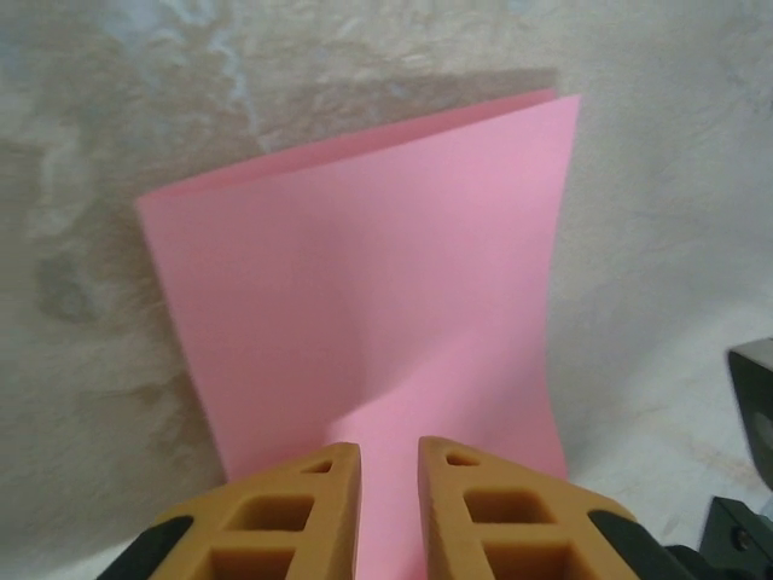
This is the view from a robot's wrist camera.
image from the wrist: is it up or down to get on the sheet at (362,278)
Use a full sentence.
In this camera frame, the fingers aim at the sheet at (362,278) once they move up.

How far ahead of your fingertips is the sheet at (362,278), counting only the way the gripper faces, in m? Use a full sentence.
For the fingertips to be even with the sheet at (362,278), the arm must advance 0.020 m.

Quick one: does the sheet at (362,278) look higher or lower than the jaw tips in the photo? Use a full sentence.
The sheet at (362,278) is higher in the photo.

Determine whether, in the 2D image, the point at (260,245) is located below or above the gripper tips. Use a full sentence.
The point at (260,245) appears above the gripper tips in the 2D image.

